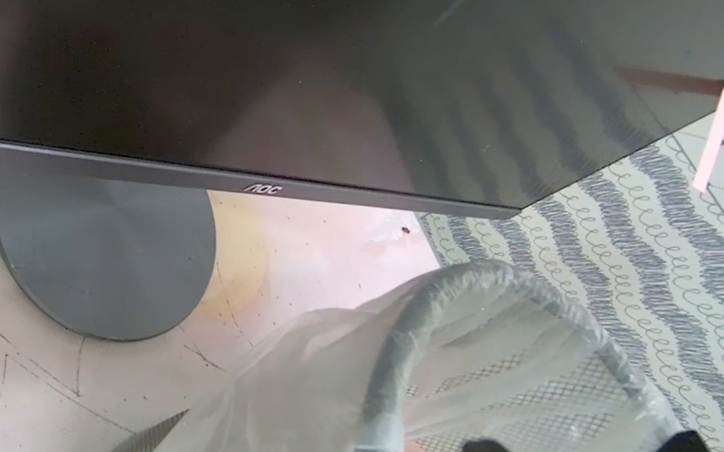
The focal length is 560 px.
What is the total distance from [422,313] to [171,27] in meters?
0.121

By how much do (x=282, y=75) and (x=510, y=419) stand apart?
0.207m

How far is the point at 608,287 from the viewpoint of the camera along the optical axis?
75.2 centimetres

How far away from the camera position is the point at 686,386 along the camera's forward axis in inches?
28.86

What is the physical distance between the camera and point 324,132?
0.887 ft

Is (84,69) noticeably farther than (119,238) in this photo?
No

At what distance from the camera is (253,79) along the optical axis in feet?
0.681

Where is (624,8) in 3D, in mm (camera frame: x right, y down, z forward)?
(106, -89, 273)

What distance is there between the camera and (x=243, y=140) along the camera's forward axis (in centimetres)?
24.5

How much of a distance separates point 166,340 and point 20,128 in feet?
0.898

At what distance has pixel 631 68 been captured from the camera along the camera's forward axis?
339 mm

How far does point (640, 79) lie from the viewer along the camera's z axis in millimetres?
361

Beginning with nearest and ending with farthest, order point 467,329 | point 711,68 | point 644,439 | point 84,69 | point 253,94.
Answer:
1. point 84,69
2. point 253,94
3. point 467,329
4. point 644,439
5. point 711,68

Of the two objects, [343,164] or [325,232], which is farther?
[325,232]

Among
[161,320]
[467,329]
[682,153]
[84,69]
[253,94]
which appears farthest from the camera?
[682,153]

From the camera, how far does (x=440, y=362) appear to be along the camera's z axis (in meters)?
0.301

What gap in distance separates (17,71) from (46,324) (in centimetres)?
25.2

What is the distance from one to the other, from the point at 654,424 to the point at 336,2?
23.2 centimetres

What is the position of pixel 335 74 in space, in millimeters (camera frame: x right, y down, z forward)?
(-12, -58, 230)

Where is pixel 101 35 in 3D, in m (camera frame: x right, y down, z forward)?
(-0.079, -0.055, 0.154)

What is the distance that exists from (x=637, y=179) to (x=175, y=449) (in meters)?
0.627

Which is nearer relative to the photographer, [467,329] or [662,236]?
[467,329]

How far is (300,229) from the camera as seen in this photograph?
583mm
